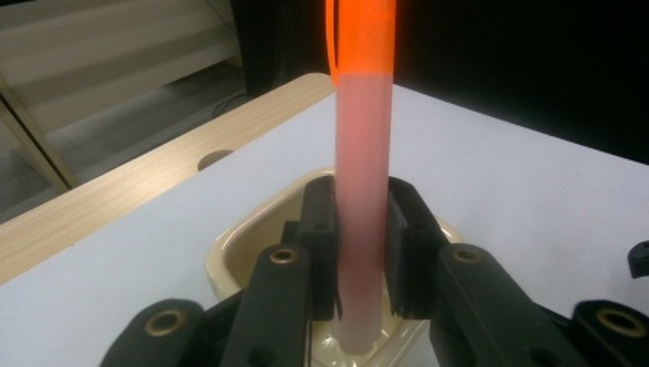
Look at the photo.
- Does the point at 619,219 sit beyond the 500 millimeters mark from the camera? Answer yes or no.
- no
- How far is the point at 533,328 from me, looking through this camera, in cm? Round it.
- 5 centimeters
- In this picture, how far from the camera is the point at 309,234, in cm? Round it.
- 8 centimeters
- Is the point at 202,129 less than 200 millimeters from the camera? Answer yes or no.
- no
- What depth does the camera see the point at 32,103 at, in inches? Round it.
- 43 inches
